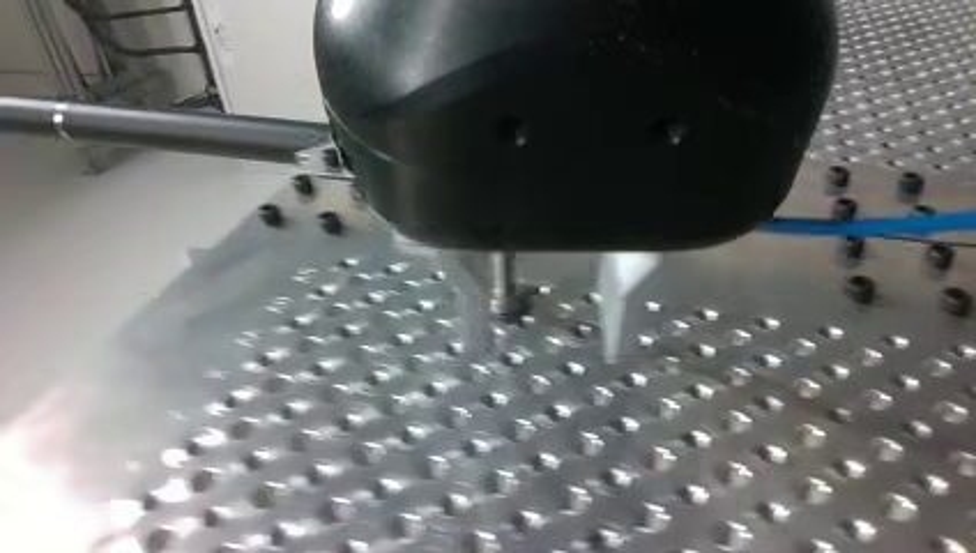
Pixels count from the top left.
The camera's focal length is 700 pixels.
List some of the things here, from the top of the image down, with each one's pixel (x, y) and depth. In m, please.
gray metal pole: [217, 134]; 0.479 m
black screw: [332, 160]; 0.357 m
black screw: [836, 178]; 0.316 m
black screw: [302, 185]; 0.333 m
black screw: [910, 185]; 0.308 m
black screw: [843, 208]; 0.292 m
black screw: [270, 215]; 0.311 m
black screw: [330, 222]; 0.302 m
black screw: [852, 247]; 0.271 m
black screw: [940, 256]; 0.263 m
black screw: [862, 289]; 0.246 m
silver metal bolt: [578, 498]; 0.186 m
silver metal bolt: [898, 508]; 0.179 m
silver metal bolt: [654, 519]; 0.180 m

